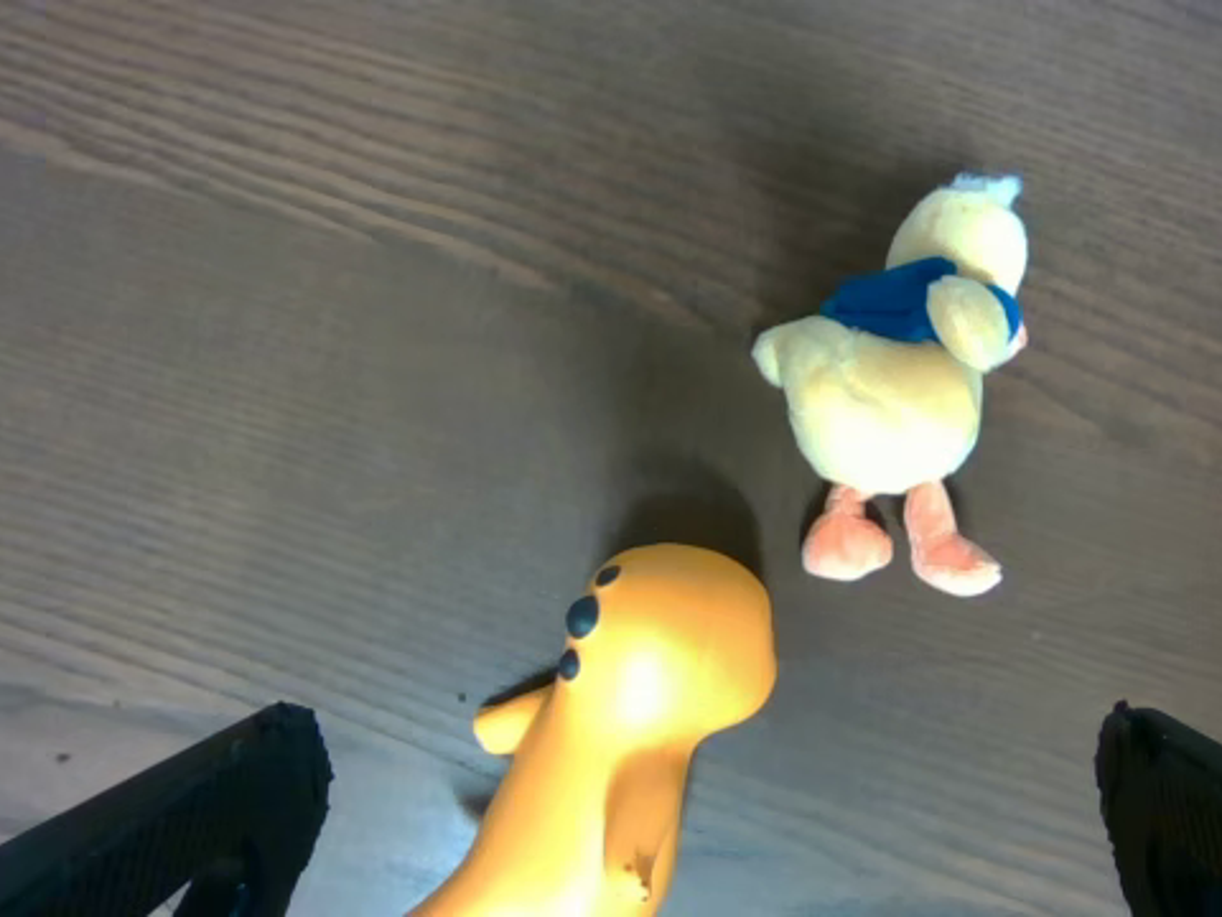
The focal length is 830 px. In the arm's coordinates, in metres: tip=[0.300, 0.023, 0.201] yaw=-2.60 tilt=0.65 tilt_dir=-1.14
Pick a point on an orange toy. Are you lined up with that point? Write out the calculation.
Orange toy: pixel (665, 673)
Going straight down, the gripper lands at: (659, 669)
Error right in the picture ~ 0.002 m
Error up in the picture ~ -0.001 m
Picture right, in the arm's axes = (cos(yaw), sin(yaw)) = (cos(-2.60), sin(-2.60)) = (-0.857, -0.516)
Picture up, in the arm's axes = (-sin(yaw), cos(yaw)) = (0.516, -0.857)
Move = error right * picture right + error up * picture up = 0.002 * (-0.857, -0.516) + (-0.001) * (0.516, -0.857) = (-0.002, 0.000) m
Target = tip + move = (0.300, 0.023) + (-0.002, 0.000) = (0.298, 0.023) m
Length of the move = sqrt((-0.002)**2 + 0.000**2) = 0.002 m
Lined up (within 0.02 m)? 0.002 < 0.02, so yes
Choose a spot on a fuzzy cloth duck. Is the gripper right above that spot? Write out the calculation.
Fuzzy cloth duck: pixel (877, 365)
Going straight down, the gripper lands at: (659, 669)
Error right in the picture ~ 0.066 m
Error up in the picture ~ 0.093 m
Picture right, in the arm's axes = (cos(yaw), sin(yaw)) = (cos(-2.60), sin(-2.60)) = (-0.857, -0.516)
Picture up, in the arm's axes = (-sin(yaw), cos(yaw)) = (0.516, -0.857)
Move = error right * picture right + error up * picture up = 0.066 * (-0.857, -0.516) + 0.093 * (0.516, -0.857) = (-0.009, -0.114) m
Target = tip + move = (0.300, 0.023) + (-0.009, -0.114) = (0.291, -0.091) m
Length of the move = sqrt((-0.009)**2 + (-0.114)**2) = 0.114 m
Lined up (within 0.02 m)? 0.114 >= 0.02, so no
